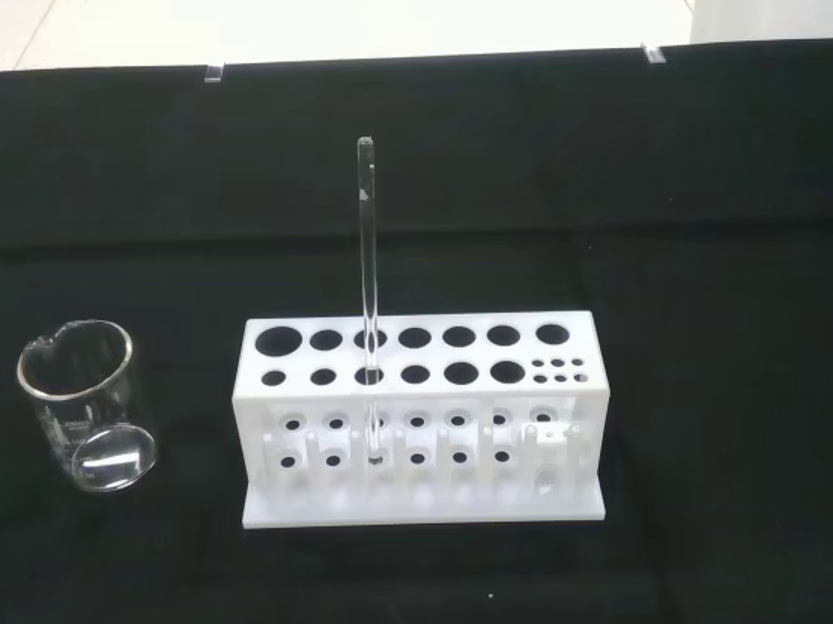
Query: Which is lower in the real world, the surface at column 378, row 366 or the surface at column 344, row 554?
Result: The surface at column 344, row 554.
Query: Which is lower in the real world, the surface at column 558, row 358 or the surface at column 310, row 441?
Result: The surface at column 310, row 441.
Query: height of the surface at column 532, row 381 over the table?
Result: 9 cm.
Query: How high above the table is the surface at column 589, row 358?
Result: 9 cm.
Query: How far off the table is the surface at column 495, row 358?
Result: 9 cm.
